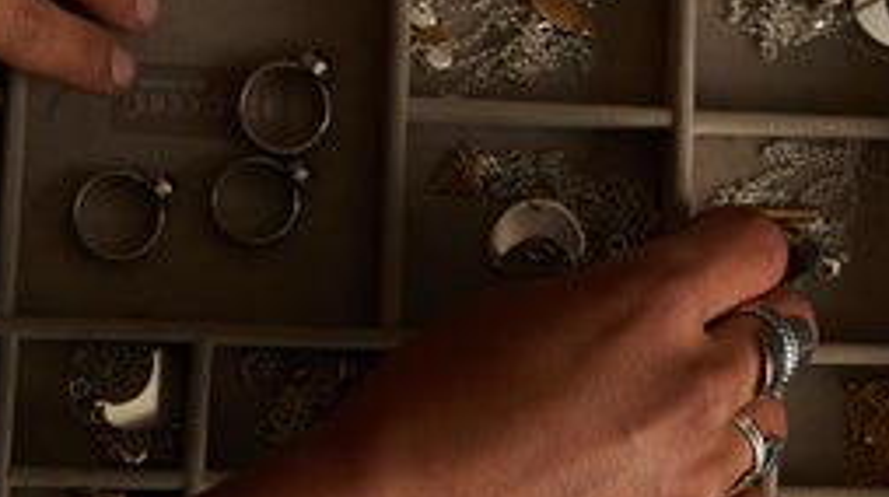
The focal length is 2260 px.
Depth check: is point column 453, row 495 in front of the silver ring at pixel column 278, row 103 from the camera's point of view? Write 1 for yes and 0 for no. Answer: 1
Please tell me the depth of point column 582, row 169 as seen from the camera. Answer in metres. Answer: 0.562 m
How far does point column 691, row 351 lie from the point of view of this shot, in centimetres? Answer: 47.7 cm
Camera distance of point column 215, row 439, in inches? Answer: 21.7 in
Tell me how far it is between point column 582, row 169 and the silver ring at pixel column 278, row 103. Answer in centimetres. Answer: 7.8 cm
